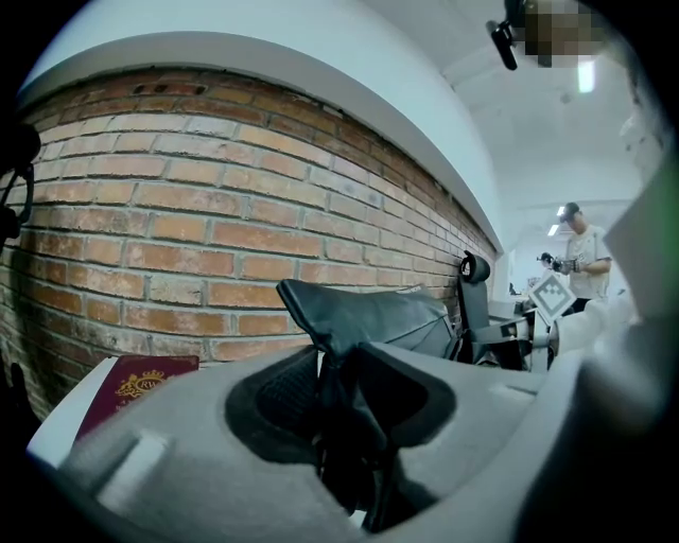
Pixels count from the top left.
> I want to know how far the surface at <381, 244> is from the camera. Give it in cm.
47.7 centimeters
> Work out whether the surface at <239, 345> or the surface at <381, 211> is the more distant one.
The surface at <381, 211>
> Please compare the surface at <213, 142> and the surface at <469, 299> and say which is nearer to the camera.
The surface at <213, 142>
